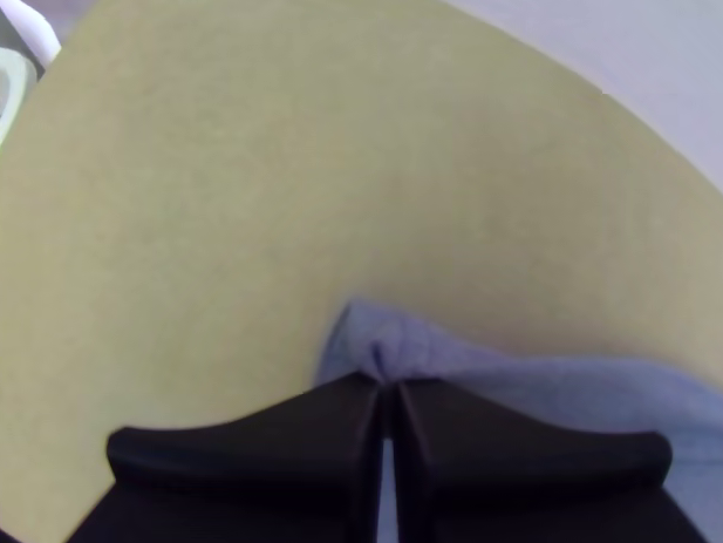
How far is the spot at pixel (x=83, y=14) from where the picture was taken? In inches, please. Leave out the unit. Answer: 6.9
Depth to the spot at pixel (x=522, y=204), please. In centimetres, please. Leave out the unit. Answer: 20.2
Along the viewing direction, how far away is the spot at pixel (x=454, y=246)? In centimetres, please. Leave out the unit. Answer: 19.2
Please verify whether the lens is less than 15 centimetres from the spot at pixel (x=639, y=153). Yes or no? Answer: No
